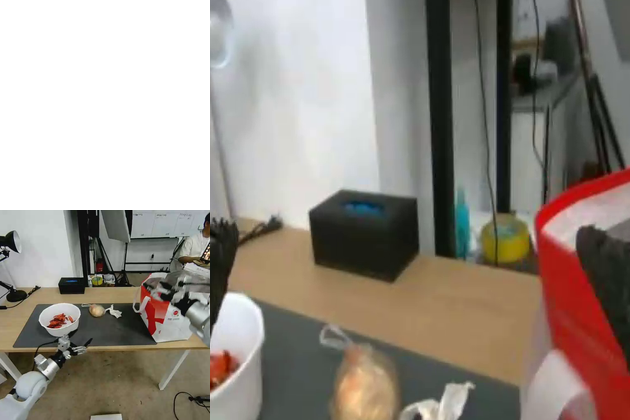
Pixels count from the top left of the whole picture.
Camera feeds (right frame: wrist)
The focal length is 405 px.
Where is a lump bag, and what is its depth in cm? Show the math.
Pixel: (361, 390)
Endpoints: (334, 384), (398, 375)
Apparent span = sqrt((398 - 334)^2 + (384 - 375)^2) = 65 px
Physical span: about 8.1 cm
Distance from the camera = focal length * physical span / apparent span = 405 * 8.1 / 65 = 50.5 cm
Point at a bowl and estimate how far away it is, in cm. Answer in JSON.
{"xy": [230, 387], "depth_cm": 46.1}
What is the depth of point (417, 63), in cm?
96.5
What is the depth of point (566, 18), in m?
2.367
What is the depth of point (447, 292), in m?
0.747
